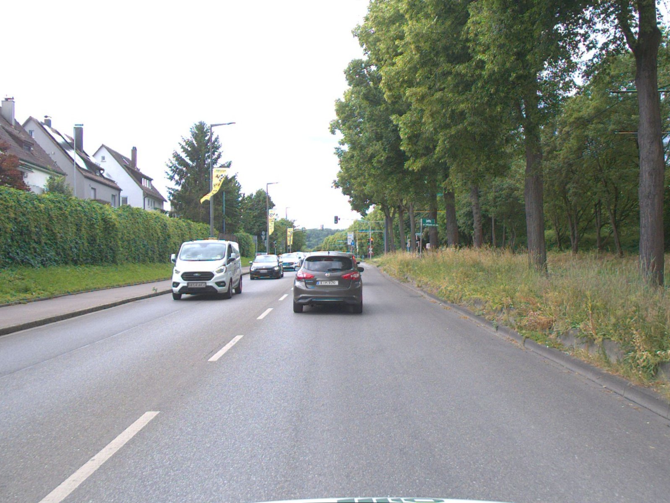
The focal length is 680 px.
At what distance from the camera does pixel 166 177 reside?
7483 cm

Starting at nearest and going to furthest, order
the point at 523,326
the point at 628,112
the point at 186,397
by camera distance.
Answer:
the point at 186,397, the point at 523,326, the point at 628,112

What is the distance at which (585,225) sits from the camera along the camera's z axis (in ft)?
182

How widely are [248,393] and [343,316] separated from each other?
9.11m

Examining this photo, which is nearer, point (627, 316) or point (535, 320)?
point (627, 316)

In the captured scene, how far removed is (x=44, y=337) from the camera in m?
13.7

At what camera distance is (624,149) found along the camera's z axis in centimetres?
5113

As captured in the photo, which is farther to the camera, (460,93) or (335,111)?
(335,111)

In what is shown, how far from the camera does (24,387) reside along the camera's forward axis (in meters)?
8.22

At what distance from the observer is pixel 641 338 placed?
837 centimetres

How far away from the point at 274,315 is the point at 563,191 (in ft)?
139

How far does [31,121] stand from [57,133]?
533cm

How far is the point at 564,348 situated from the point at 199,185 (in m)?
69.4

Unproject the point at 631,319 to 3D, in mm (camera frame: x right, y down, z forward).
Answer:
(3790, 826, 8549)

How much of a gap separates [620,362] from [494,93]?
30.6ft

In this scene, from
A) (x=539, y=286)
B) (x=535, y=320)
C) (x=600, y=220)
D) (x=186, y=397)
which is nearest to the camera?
(x=186, y=397)

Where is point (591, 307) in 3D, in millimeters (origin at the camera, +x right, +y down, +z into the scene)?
(3948, 813, 10278)

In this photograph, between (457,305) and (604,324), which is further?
(457,305)

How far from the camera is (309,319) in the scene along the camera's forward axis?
15.6m

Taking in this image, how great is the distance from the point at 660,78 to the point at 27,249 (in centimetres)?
2196

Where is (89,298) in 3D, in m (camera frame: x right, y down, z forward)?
(-8.24, 1.50, 23.01)

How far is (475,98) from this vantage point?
16.3 meters

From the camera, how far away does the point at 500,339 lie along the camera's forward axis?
12164mm
